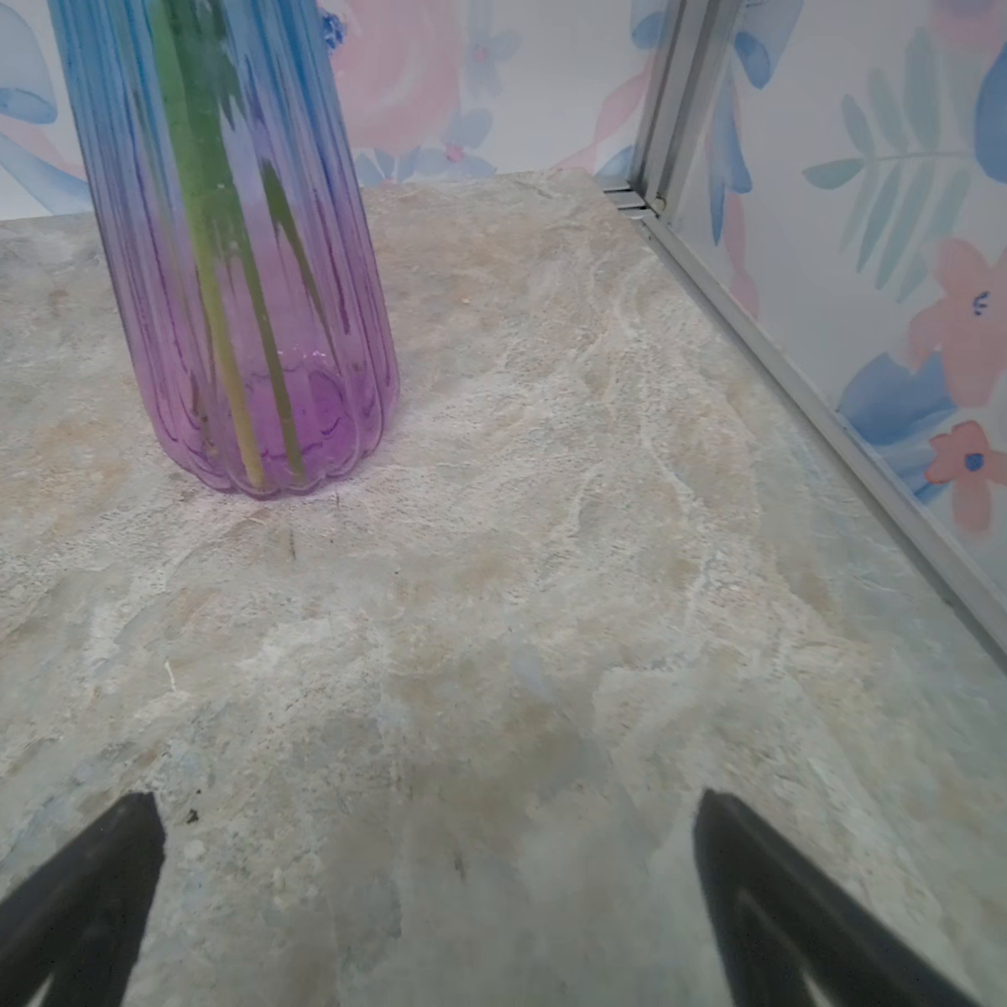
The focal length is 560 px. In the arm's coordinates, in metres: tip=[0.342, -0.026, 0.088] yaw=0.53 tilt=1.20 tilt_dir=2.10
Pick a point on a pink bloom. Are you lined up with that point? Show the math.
Pink bloom: at (971, 463)
Going straight down, the gripper lands at: (424, 908)
Offset right in the picture ≈ 0.259 m
Offset up in the picture ≈ 0.161 m
Picture right, in the arm's axes = (cos(yaw), sin(yaw)) = (cos(0.53), sin(0.53)) = (0.863, 0.506)
Picture up, in the arm's axes = (-sin(yaw), cos(yaw)) = (-0.506, 0.863)
Move = offset right · picture right + offset up · picture up = 0.259 · (0.863, 0.506) + 0.161 · (-0.506, 0.863) = (0.142, 0.270) m
Goal = tip + move = (0.342, -0.026) + (0.142, 0.270) = (0.484, 0.244) m
Distance to move = √(0.142² + 0.270²) = 0.305 m
Lined up (within 0.02 m)? 0.305 ≥ 0.02, so no
